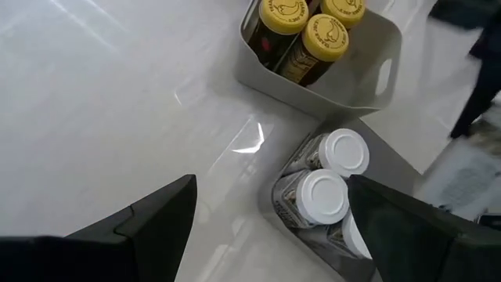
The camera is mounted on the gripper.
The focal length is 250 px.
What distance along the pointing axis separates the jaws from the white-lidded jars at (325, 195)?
8 cm in the pointing direction.

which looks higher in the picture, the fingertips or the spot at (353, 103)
In the picture, the spot at (353, 103) appears higher than the fingertips.

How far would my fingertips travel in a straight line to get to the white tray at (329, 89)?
Something like 30 cm.

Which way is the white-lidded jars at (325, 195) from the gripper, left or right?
Right!

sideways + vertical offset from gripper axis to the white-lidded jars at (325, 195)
The gripper should go 5 cm right and 6 cm down.

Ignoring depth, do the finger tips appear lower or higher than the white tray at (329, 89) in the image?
In the image, the finger tips appear lower than the white tray at (329, 89).

